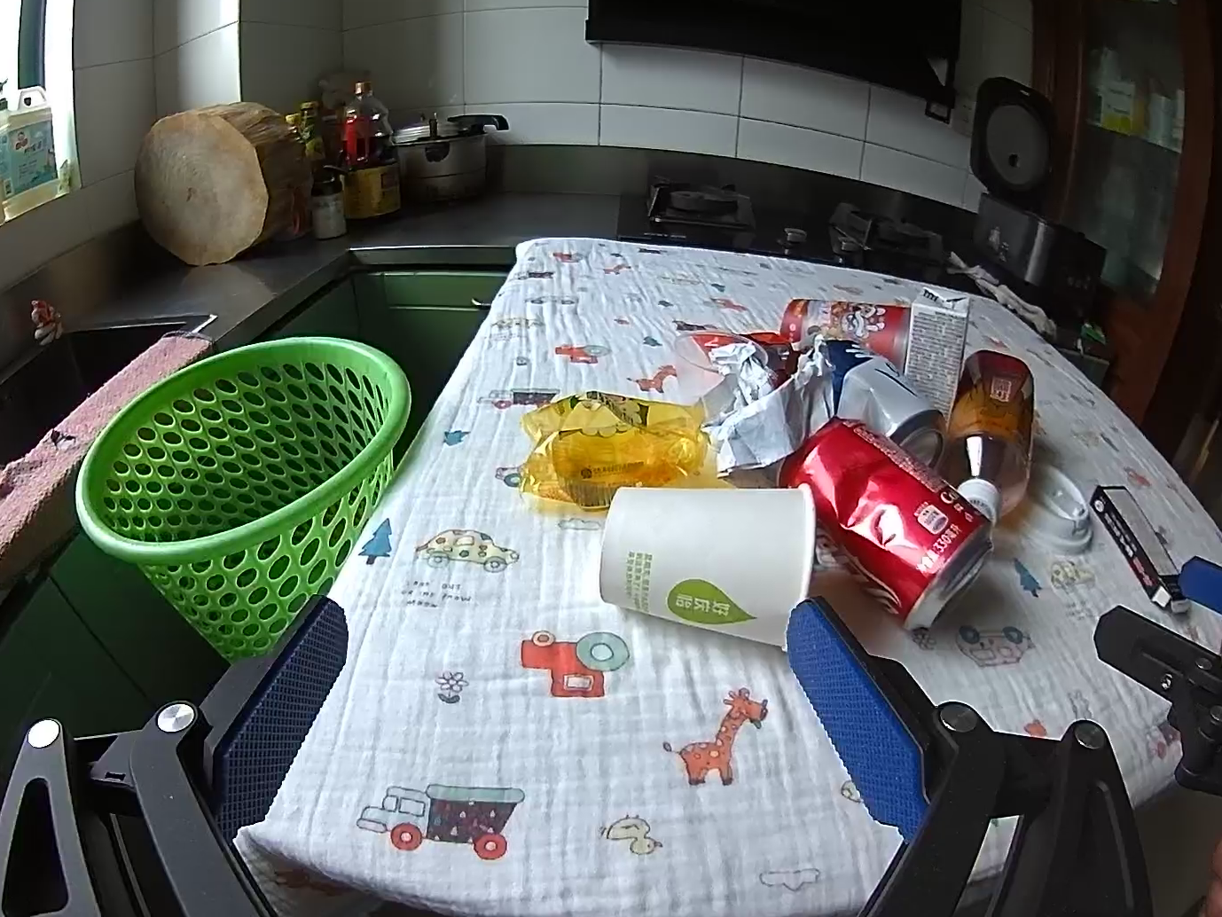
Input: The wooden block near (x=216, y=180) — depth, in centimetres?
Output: 70.1 centimetres
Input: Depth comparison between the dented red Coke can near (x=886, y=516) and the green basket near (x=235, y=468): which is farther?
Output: The green basket
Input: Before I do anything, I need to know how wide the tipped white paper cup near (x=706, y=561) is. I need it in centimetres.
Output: 5.7 centimetres
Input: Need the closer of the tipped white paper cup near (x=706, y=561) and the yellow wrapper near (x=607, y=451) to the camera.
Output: The tipped white paper cup
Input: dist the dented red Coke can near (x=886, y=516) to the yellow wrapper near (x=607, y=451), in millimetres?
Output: 140 millimetres
